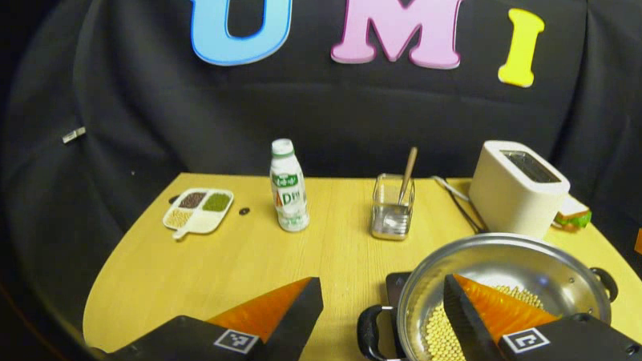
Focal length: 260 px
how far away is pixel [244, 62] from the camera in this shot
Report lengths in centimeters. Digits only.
58.8

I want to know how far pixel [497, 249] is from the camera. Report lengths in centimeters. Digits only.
25.8

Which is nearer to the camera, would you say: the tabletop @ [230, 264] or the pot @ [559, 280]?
pot

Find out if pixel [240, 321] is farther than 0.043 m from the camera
yes

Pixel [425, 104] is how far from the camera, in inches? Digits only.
25.1

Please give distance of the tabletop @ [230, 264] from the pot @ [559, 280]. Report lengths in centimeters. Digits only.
53.3

